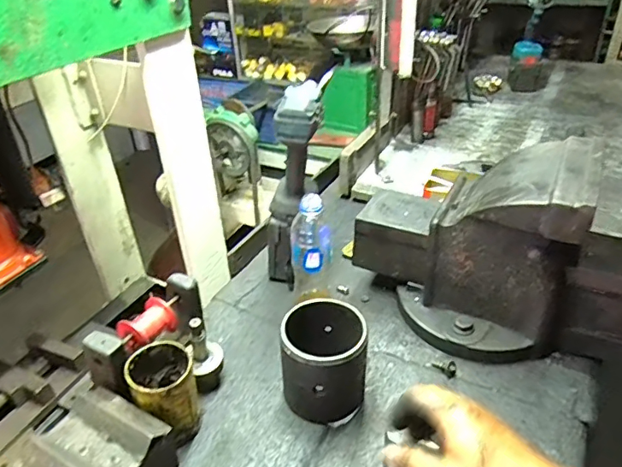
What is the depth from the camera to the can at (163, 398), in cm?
61.3
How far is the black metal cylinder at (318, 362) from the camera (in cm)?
65.3
